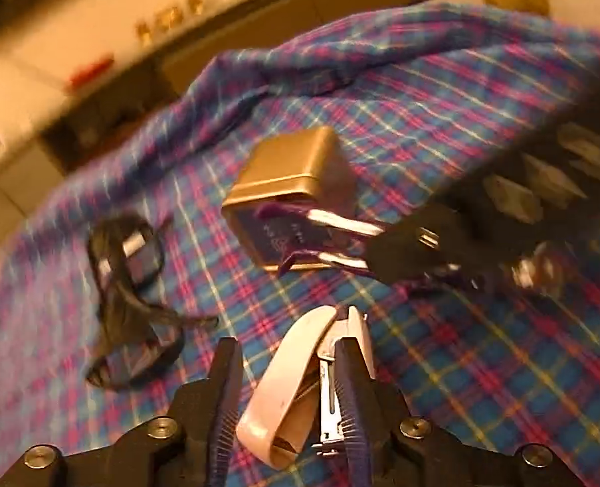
The 3D distance between the spot at (202, 292) and the spot at (502, 79) comes to 223 millimetres.
From the lens, the spot at (202, 292) is about 210 millimetres away.
Relative to the camera, the spot at (296, 358) sits at a depth of 124 millimetres.
